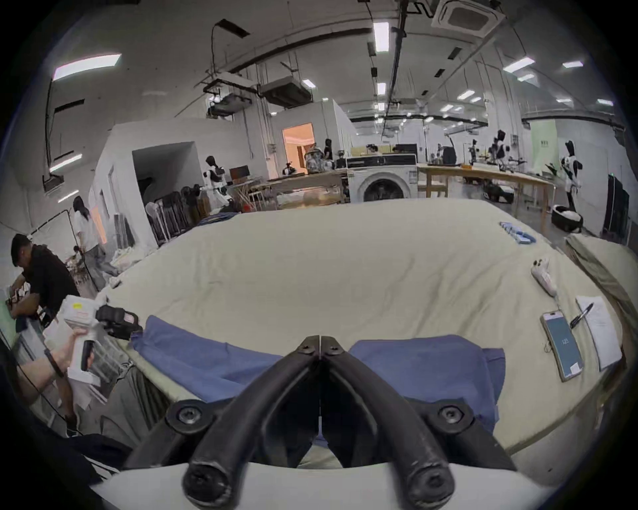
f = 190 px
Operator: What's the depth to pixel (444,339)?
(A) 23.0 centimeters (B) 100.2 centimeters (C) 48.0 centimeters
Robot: (A) 23.0 centimeters
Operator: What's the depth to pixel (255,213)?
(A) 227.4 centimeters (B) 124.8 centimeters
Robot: (B) 124.8 centimeters
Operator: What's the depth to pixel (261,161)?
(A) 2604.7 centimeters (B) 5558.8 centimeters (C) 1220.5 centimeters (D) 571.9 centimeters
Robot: (D) 571.9 centimeters
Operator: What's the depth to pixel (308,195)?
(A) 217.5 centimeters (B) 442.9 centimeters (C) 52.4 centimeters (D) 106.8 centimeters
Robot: (A) 217.5 centimeters
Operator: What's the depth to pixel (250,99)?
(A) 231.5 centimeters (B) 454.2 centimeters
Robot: (B) 454.2 centimeters
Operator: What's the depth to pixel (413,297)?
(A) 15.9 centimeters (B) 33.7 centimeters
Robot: (B) 33.7 centimeters
